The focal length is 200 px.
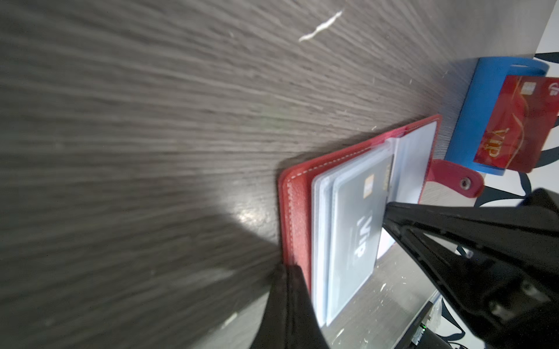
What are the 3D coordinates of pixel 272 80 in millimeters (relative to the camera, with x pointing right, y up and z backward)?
(-3, 27, -63)

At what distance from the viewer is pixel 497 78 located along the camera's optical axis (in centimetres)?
18.6

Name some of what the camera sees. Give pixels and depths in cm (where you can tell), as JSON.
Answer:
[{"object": "blue stand", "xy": [478, 121], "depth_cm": 19.6}, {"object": "red credit card", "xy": [520, 121]}]

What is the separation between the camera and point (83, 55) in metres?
0.038

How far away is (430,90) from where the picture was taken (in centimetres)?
14.1

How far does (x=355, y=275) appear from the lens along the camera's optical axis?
4.74 inches

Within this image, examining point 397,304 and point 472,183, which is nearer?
point 472,183

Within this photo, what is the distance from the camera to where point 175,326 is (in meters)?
0.067

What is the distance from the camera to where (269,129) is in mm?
68

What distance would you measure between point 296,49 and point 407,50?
79mm

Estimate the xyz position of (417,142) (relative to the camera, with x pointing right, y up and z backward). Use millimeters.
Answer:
(96, 18, -138)

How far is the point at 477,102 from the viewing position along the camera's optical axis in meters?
0.196

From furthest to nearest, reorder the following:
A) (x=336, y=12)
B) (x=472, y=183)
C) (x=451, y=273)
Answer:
(x=472, y=183)
(x=451, y=273)
(x=336, y=12)

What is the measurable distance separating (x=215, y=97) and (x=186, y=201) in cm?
2.9

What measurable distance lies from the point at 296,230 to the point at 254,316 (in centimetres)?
4.5

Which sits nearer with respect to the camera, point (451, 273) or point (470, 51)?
point (451, 273)

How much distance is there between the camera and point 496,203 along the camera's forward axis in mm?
532

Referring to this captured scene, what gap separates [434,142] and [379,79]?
10.5cm
